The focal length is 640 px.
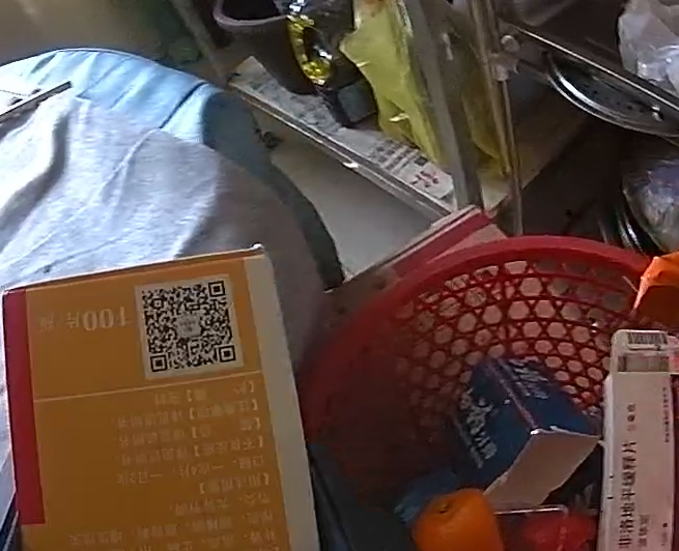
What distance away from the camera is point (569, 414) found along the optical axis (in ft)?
1.053

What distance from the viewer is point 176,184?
35.4cm

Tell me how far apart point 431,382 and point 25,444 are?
1.047 feet

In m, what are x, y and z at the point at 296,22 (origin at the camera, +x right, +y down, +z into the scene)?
(-0.046, -0.360, 0.862)

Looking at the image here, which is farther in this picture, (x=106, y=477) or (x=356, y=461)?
(x=356, y=461)

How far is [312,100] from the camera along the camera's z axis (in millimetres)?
1065

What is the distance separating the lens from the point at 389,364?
1.167 ft

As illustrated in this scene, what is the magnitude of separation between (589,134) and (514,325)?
594mm

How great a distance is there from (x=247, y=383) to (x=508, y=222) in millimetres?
760

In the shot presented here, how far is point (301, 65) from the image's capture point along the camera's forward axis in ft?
3.023

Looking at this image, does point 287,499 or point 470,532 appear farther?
point 470,532

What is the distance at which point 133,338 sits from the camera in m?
0.095

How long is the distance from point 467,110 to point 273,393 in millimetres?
661

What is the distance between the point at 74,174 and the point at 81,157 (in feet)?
0.044

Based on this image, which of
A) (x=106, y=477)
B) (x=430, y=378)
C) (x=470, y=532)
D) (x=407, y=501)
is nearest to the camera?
(x=106, y=477)

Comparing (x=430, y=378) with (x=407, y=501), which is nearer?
(x=407, y=501)

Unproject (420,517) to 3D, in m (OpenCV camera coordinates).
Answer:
(0.043, 0.114, 0.291)

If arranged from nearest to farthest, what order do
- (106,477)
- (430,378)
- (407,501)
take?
(106,477), (407,501), (430,378)

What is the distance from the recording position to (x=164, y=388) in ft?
0.308

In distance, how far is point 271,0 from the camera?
1113 mm

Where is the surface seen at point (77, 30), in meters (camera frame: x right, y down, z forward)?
(-0.658, -0.659, 1.489)

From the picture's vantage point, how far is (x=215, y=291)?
0.101 m
